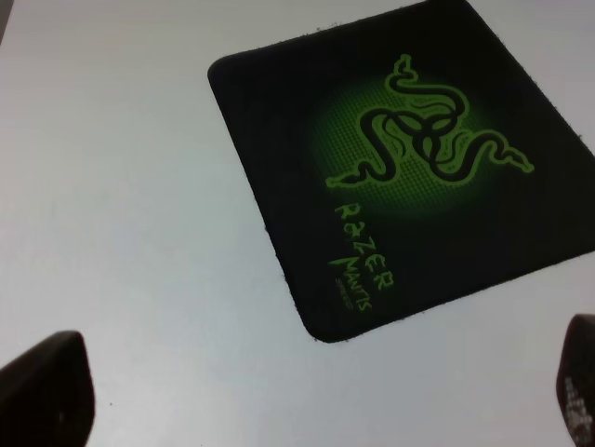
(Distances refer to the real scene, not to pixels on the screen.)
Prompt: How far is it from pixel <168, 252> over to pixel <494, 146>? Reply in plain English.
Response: It's about 26.0 cm.

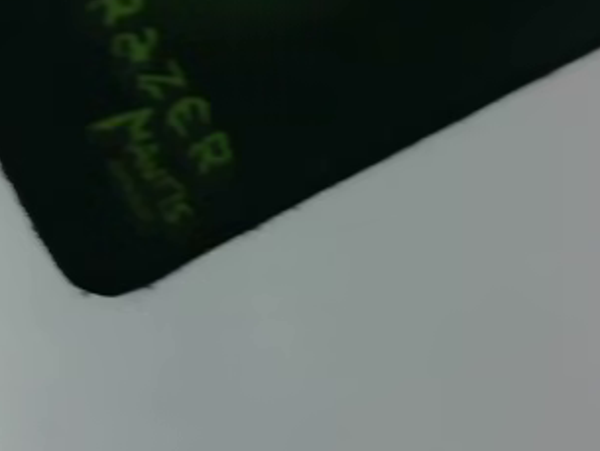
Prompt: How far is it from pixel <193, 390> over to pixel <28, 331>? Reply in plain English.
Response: It's about 5.5 cm.

